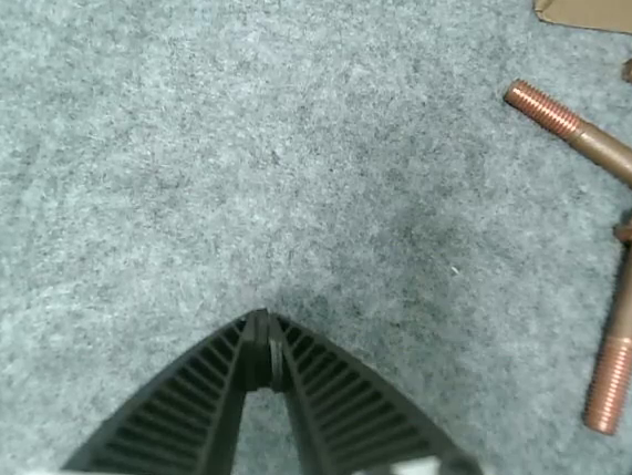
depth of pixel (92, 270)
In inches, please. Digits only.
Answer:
5.7
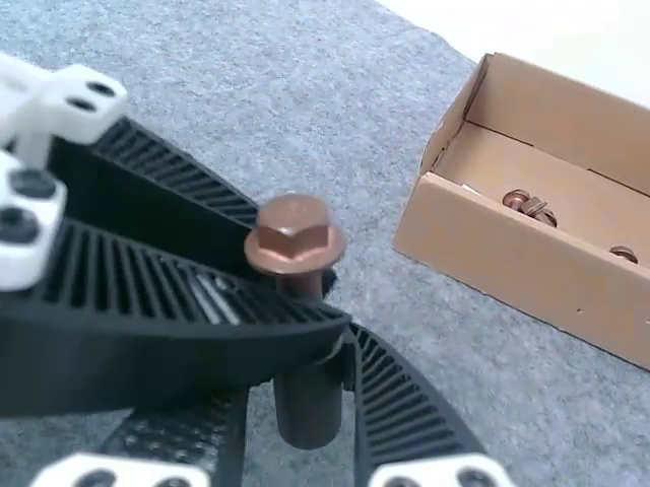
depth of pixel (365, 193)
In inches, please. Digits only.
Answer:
13.3
